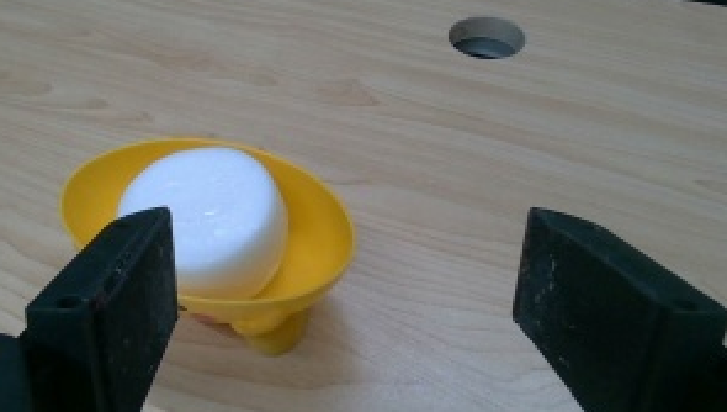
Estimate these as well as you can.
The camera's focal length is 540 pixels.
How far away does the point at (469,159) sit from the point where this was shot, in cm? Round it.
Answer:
Close to 30 centimeters.
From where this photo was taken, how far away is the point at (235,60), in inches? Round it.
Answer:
Around 14 inches.
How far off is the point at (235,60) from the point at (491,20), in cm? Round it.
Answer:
Best guess: 18 centimeters.
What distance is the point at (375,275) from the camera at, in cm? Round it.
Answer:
25 centimeters, roughly.
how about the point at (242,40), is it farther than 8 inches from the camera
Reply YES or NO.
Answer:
YES.
